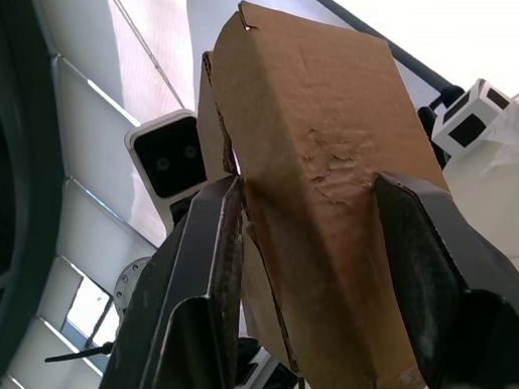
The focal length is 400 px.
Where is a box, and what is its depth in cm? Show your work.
Pixel: (459, 127)
Edges: (443, 148), (492, 87)
Size in the image = sqrt((492 - 443)^2 + (148 - 87)^2) = 78 px
True size ≈ 12.8 cm
Distance from the camera = focal length * true size / size in the image = 400 * 12.8 / 78 = 65.6 cm
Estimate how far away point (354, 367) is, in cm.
8.4
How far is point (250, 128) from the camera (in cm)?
10.3
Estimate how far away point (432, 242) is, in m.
0.067
